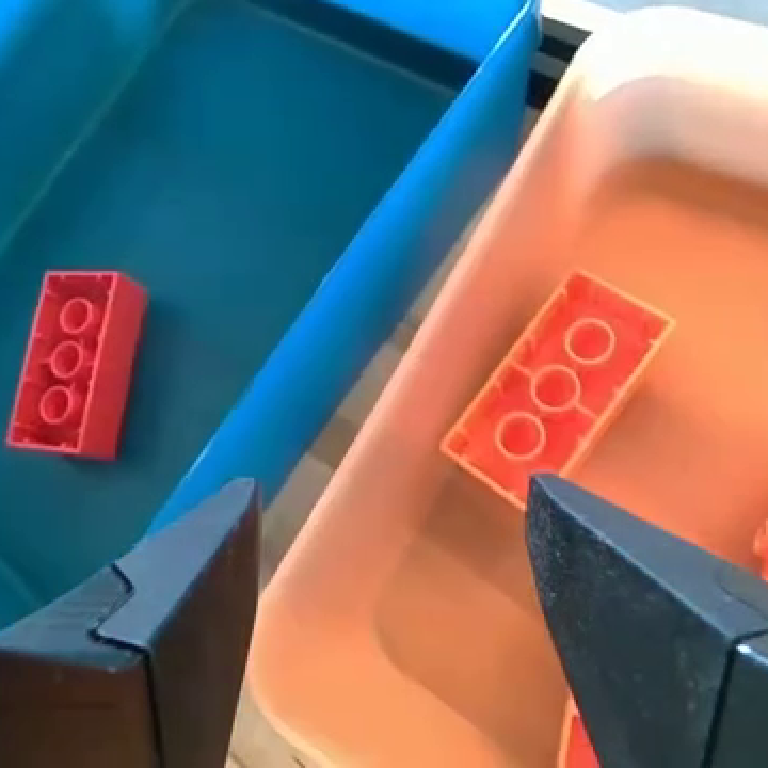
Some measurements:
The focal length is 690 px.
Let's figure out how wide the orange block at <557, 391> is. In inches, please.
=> 1.3 inches
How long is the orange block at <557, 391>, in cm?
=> 6.5 centimetres
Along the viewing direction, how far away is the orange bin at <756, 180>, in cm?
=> 19.7 centimetres
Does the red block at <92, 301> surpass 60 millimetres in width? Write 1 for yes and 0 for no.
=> 0
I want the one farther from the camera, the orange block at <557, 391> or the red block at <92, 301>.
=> the red block
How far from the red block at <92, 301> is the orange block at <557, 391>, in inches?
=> 6.5 inches
